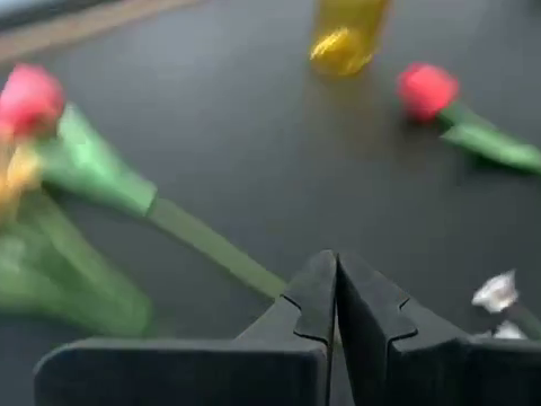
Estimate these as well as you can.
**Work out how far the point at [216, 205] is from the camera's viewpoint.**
It's roughly 26.6 cm from the lens.

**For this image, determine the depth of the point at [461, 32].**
Looks like 36.0 cm.

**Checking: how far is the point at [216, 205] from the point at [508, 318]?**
The distance is about 21.6 cm.

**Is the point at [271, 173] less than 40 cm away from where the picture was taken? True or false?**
True.

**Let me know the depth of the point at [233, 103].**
I'd estimate 30.7 cm.

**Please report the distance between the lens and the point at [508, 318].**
The depth is 23.2 cm.

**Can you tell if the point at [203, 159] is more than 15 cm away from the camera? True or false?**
True.

